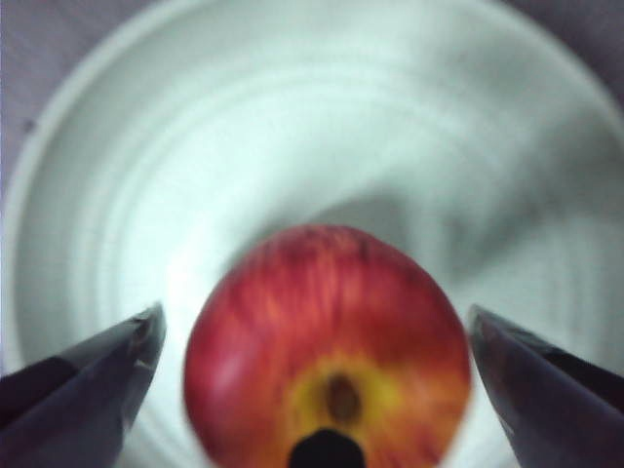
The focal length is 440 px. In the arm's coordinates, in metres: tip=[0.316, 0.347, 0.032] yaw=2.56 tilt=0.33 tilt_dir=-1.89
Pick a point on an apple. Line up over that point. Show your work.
Apple: pixel (327, 345)
Where the gripper would land: (319, 317)
Error right in the picture ≈ 0.006 m
Error up in the picture ≈ 0.007 m, after correcting for the viewing angle (in raw pixels, the point is below the landing spot)
Picture right, in the arm's axes = (cos(yaw), sin(yaw)) = (cos(2.56), sin(2.56)) = (-0.836, 0.549)
Picture up, in the arm's axes = (-sin(yaw), cos(yaw)) = (-0.549, -0.836)
Move = error right × picture right + error up × picture up = 0.006 × (-0.836, 0.549) + 0.007 × (-0.549, -0.836) = (-0.009, -0.003) m
New position = tip + move = (0.316, 0.347) + (-0.009, -0.003) = (0.307, 0.344) m
Distance to move = √((-0.009)² + (-0.003)²) = 0.009 m
Lined up before moving (within 0.02 m)? 0.009 < 0.02, so yes
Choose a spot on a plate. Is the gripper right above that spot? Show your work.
Plate: pixel (293, 128)
Where the gripper would land: (319, 317)
Error right in the picture ≈ -0.011 m
Error up in the picture ≈ 0.060 m
Picture right, in the arm's axes = (cos(yaw), sin(yaw)) = (cos(2.56), sin(2.56)) = (-0.836, 0.549)
Picture up, in the arm's axes = (-sin(yaw), cos(yaw)) = (-0.549, -0.836)
Move = error right × picture right + error up × picture up = -0.011 × (-0.836, 0.549) + 0.060 × (-0.549, -0.836) = (-0.024, -0.056) m
New position = tip + move = (0.316, 0.347) + (-0.024, -0.056) = (0.292, 0.291) m
Distance to move = √((-0.024)² + (-0.056)²) = 0.061 m
Lined up (within 0.02 m)? 0.061 ≥ 0.02, so no
